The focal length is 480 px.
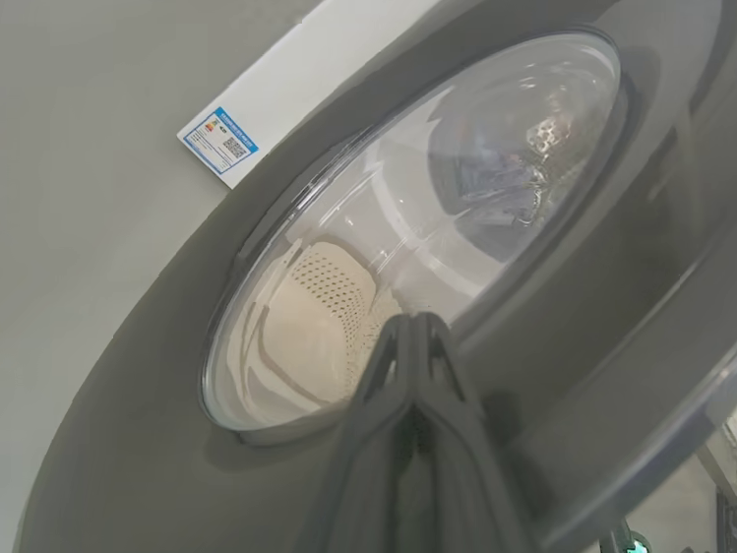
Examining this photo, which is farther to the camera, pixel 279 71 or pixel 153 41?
pixel 153 41

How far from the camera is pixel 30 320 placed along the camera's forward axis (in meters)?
0.548

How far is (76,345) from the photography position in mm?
570

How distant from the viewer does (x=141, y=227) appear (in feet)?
2.096

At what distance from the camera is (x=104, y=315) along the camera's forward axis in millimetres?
595

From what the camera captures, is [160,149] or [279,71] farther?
[160,149]

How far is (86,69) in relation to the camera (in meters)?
0.631

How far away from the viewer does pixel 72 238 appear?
1.928 ft

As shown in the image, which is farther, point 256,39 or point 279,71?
point 256,39

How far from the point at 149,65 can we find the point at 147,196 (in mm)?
195

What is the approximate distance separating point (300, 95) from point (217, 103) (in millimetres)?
130

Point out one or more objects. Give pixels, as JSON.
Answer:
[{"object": "glossy washing machine door", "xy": [685, 223]}]

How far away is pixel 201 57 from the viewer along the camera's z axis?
2.418 feet

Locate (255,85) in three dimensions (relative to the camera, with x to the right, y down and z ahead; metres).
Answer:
(-0.128, -0.217, 0.548)

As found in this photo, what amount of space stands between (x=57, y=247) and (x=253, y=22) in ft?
1.598

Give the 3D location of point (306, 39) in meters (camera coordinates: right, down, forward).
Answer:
(-0.063, -0.238, 0.477)

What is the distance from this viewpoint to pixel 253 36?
0.806 m

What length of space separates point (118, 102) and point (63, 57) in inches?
3.07
